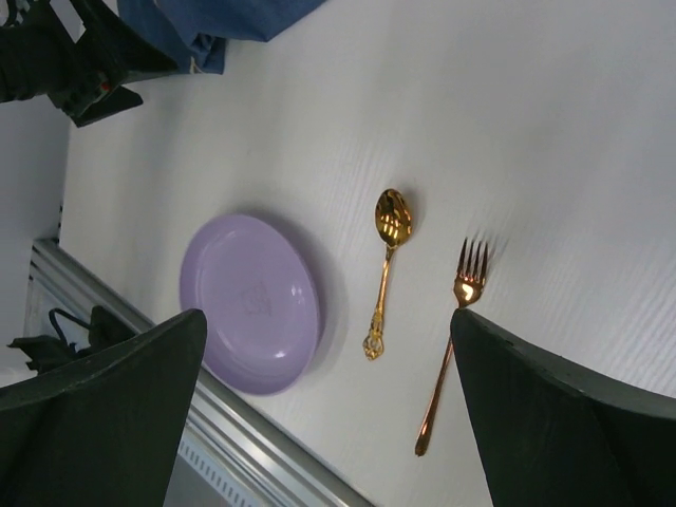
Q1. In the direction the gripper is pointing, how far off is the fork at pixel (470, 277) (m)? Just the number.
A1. 0.12

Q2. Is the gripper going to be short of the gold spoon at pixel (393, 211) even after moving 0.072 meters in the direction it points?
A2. Yes

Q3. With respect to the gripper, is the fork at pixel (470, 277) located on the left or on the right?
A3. right

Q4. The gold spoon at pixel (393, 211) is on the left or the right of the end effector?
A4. right

